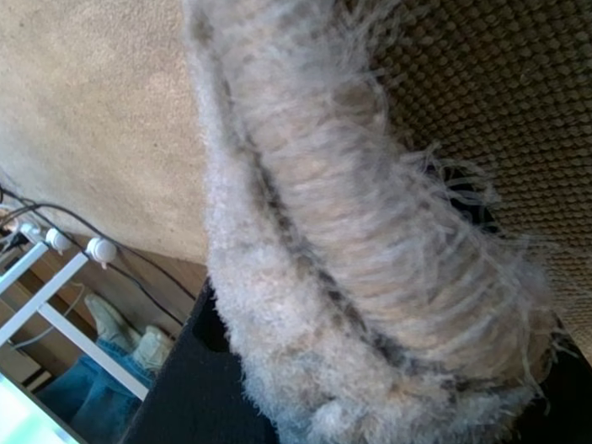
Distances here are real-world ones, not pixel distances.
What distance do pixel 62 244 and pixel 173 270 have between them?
361mm

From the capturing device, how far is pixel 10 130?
0.80 meters

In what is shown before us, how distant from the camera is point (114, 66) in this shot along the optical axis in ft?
1.54

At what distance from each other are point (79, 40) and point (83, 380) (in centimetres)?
107.7

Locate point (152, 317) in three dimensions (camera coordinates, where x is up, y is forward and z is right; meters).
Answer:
(-0.217, 1.250, -0.327)

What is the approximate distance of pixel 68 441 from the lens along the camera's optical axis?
3.616 feet

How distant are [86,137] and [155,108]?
0.19 m

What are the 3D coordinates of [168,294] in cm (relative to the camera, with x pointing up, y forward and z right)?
(-13.4, 100.9, -23.5)

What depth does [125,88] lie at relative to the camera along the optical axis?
1.598ft

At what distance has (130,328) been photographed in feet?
4.90

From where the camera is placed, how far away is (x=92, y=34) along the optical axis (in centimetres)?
45.0

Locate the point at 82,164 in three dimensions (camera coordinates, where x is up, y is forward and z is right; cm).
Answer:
(7.4, 71.8, -28.0)

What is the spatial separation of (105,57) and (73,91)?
0.12 meters

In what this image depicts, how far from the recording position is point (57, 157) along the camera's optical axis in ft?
2.49

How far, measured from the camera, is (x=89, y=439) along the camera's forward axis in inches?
50.03

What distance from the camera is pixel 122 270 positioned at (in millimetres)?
1069

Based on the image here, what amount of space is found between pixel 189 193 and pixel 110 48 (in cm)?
18.0
